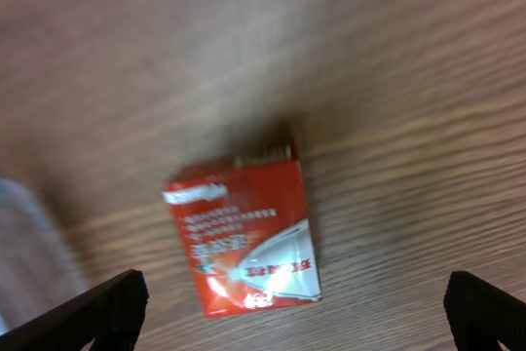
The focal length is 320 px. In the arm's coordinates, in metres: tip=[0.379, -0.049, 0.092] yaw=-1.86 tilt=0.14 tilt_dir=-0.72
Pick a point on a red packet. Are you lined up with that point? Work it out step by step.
Red packet: pixel (234, 199)
Spot straight below the gripper: (283, 199)
Error right in the picture ~ -0.026 m
Error up in the picture ~ 0.001 m
Picture right, in the arm's axes = (cos(yaw), sin(yaw)) = (cos(-1.86), sin(-1.86)) = (-0.285, -0.958)
Picture up, in the arm's axes = (-sin(yaw), cos(yaw)) = (0.958, -0.285)
Move = error right * picture right + error up * picture up = -0.026 * (-0.285, -0.958) + 0.001 * (0.958, -0.285) = (0.008, 0.025) m
Target = tip + move = (0.379, -0.049) + (0.008, 0.025) = (0.387, -0.024) m
Length of the move = sqrt(0.008**2 + 0.025**2) = 0.026 m
Lined up (within 0.02 m)? 0.026 >= 0.02, so no
